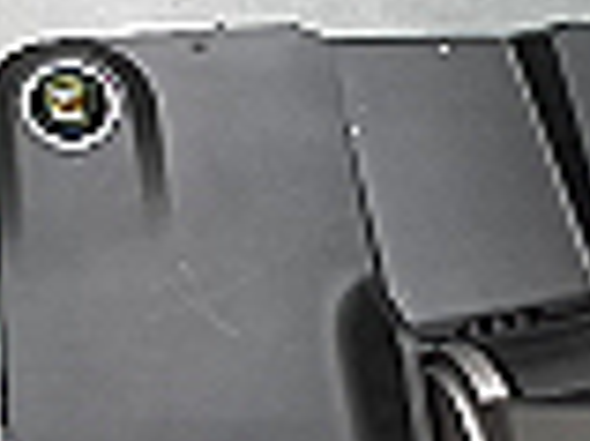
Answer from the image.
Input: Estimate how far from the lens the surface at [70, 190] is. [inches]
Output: Close to 17.2 in.
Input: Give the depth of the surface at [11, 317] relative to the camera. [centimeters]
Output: The depth is 41.8 cm.
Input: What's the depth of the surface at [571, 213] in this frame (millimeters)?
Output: 516 mm, roughly.
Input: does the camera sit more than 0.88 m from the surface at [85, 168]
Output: nope
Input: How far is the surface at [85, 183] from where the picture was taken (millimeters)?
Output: I'd say 439 mm.
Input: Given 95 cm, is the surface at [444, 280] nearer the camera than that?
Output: yep
